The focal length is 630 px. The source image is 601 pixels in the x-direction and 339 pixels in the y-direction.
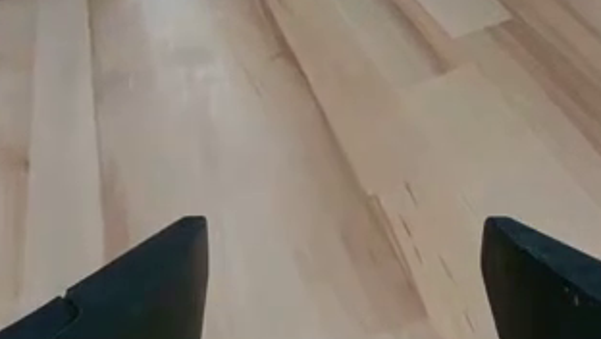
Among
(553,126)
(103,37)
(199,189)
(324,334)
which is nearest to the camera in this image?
(324,334)

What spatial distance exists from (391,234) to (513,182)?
0.213 feet

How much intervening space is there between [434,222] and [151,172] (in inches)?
6.57

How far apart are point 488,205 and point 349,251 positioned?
0.070m

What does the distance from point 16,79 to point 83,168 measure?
13.5cm

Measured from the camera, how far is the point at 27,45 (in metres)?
0.499

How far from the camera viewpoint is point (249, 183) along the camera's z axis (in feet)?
1.127

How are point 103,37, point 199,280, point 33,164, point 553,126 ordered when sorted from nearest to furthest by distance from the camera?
point 199,280
point 553,126
point 33,164
point 103,37

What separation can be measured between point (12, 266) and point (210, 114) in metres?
0.142

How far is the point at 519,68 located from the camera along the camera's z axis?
356mm

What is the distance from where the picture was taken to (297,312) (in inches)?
11.21

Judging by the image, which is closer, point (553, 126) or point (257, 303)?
point (257, 303)

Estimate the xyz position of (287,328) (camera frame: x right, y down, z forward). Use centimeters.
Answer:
(-0.6, 7.0, 28.1)

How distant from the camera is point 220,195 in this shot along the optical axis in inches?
13.45

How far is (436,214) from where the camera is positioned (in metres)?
0.303

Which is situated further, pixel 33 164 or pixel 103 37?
pixel 103 37

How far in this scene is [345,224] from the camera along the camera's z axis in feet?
1.019

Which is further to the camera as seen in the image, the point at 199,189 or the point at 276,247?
the point at 199,189

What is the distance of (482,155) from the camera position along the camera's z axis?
321mm

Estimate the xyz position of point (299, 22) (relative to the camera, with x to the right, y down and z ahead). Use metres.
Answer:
(-0.001, -0.104, 0.434)

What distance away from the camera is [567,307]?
0.265 feet

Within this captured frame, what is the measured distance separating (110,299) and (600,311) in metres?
0.057

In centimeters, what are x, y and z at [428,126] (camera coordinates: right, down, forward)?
(7.0, -2.4, 34.2)
